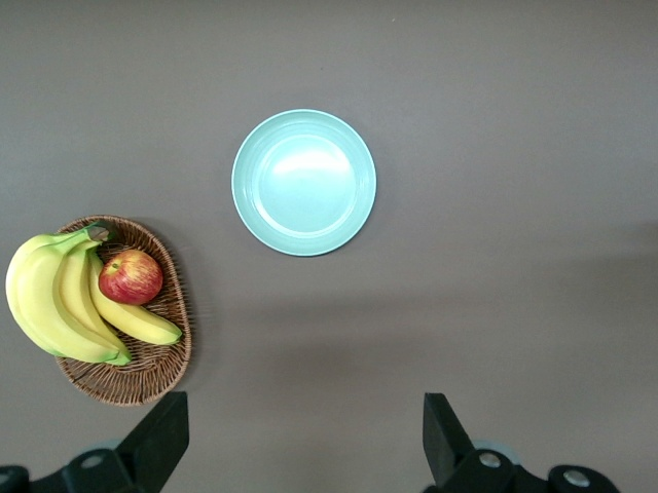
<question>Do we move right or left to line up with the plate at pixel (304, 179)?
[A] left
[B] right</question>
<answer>[A]</answer>
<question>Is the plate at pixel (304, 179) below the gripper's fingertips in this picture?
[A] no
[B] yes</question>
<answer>[A]</answer>
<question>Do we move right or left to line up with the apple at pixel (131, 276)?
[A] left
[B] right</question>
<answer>[A]</answer>
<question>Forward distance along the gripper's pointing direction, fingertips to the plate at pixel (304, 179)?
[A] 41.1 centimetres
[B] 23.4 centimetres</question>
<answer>[A]</answer>
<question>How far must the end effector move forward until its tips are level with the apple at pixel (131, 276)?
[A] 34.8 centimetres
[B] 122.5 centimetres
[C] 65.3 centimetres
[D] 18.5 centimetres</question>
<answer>[A]</answer>
